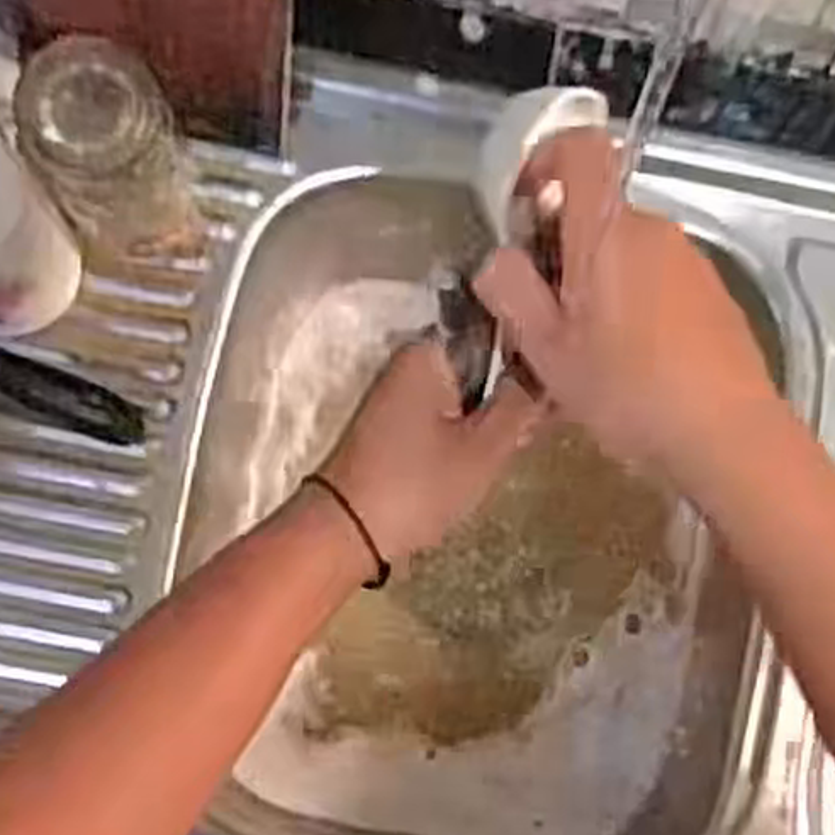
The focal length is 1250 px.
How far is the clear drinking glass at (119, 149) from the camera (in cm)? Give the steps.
Endpoints: (53, 40), (162, 258)
Physical size: about 12.5 cm
Size in pixels = sqrt((162 - 53)^2 + (258 - 40)^2) = 244 px
Distance = focal length * physical size / size in pixels = 1250 * 12.5 / 244 = 64.0 cm
